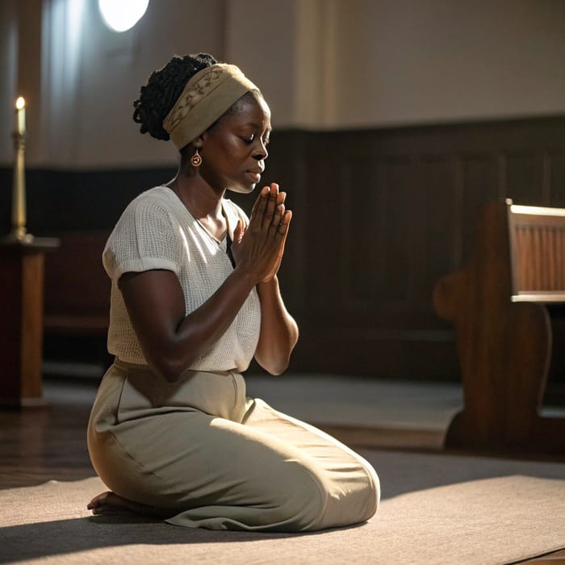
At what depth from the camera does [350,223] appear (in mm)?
14064

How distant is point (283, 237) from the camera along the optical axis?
15.3 feet

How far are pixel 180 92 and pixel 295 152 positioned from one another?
9.15m

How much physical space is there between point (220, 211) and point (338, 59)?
9193 millimetres

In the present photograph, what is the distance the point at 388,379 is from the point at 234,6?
9.87 ft

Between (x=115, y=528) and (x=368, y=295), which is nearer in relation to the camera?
(x=115, y=528)

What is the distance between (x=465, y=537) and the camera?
184 inches

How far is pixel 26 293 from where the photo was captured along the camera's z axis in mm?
10525

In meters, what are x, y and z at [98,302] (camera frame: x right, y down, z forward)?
(-1.24, 0.13, 13.04)

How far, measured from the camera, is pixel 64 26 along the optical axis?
1643cm

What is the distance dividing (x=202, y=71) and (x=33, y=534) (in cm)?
123

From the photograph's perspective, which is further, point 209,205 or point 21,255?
point 21,255

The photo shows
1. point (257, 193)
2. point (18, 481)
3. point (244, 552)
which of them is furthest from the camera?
point (257, 193)

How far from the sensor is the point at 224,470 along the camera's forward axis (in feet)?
14.8

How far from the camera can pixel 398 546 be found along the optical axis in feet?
14.5

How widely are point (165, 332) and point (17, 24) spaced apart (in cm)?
1262

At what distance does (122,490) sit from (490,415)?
3354 millimetres

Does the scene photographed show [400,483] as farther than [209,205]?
Yes

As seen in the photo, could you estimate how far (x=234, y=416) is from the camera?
16.1 ft

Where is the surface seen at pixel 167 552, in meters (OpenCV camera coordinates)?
(-0.24, 0.57, 4.10)

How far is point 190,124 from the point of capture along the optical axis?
4.75 m

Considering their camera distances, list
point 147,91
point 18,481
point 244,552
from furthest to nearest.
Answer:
point 18,481 > point 147,91 > point 244,552

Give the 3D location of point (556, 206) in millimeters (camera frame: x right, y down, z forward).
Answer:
(1773, -493, 12488)
